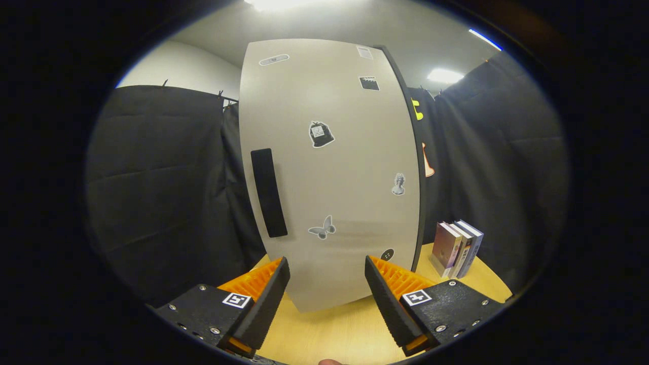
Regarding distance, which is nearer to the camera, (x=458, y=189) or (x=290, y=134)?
(x=290, y=134)

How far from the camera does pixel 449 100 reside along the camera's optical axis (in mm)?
805

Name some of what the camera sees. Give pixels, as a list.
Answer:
- white wall [188,68]
- wooden tabletop [329,334]

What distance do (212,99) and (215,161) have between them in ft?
2.069

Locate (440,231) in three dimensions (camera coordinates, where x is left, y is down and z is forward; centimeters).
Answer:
(-43.3, 18.8, 52.1)

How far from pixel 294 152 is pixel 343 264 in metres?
0.232

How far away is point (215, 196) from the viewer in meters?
0.867

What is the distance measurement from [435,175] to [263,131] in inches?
45.70

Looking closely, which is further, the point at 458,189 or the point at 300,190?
the point at 458,189

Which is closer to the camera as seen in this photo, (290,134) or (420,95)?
(290,134)

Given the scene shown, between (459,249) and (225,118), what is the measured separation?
5.443 feet

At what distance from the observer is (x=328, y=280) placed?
0.874 feet

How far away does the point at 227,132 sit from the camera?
3.272ft

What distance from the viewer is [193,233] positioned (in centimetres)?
66.4

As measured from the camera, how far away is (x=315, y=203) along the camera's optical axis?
242 mm

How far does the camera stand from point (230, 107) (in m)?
1.053

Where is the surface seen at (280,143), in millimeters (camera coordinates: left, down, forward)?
(68, -73, 215)

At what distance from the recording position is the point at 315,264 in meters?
0.253
